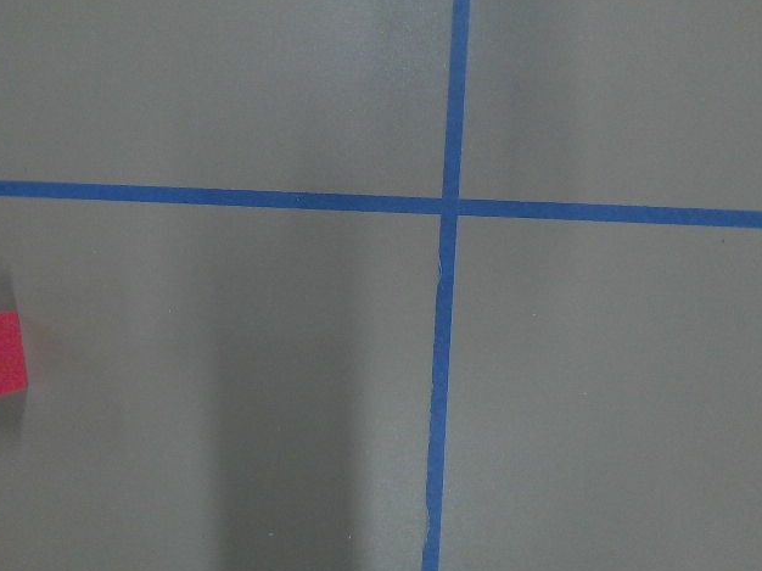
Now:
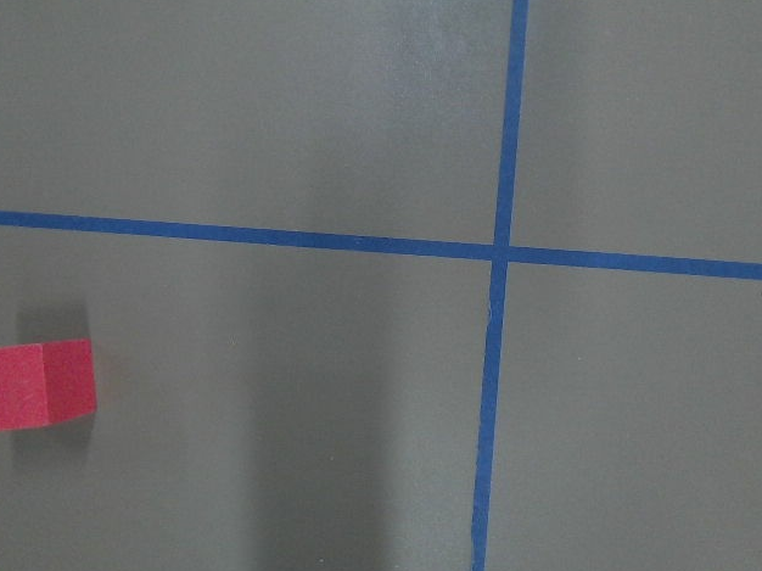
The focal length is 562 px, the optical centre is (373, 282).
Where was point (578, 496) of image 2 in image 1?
[536, 457]
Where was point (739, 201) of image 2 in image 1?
[696, 146]
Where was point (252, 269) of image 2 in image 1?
[190, 231]
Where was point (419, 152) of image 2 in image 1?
[362, 103]
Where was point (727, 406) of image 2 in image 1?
[687, 359]
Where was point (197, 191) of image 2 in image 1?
[130, 150]
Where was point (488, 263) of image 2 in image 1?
[437, 217]
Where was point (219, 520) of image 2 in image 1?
[164, 495]
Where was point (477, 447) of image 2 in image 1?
[430, 410]
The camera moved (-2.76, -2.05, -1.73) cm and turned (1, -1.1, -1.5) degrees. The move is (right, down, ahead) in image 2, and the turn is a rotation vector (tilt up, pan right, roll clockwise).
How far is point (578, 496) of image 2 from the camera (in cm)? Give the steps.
In image 1: (536, 457)
Lens distortion: small
Corrected for the turn = (536, 457) rotated by (-1, 1.1, 1.5) degrees = (544, 473)
Disparity in x = 544 - 578 = -34 px
Pixels from centre = 544 - 373 = 171 px
Depth = (focal length * move right - pixels from centre * move ahead) / disparity = (562 * (-2.76) - 171 * (-1.73)) / (-34) = (-1551.12 - (-295.83)) / (-34) = -1255.29 / (-34) = 36.9 cm
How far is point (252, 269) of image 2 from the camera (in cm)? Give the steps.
In image 1: (190, 231)
Lens distortion: small
Corrected for the turn = (190, 231) rotated by (-1, 1.1, 1.5) degrees = (203, 237)
Disparity in x = 203 - 252 = -49 px
Pixels from centre = 203 - 373 = -170 px
Depth = (focal length * move right - pixels from centre * move ahead) / disparity = (562 * (-2.76) - (-170) * (-1.73)) / (-49) = (-1551.12 - 294.1) / (-49) = -1845.22 / (-49) = 37.7 cm
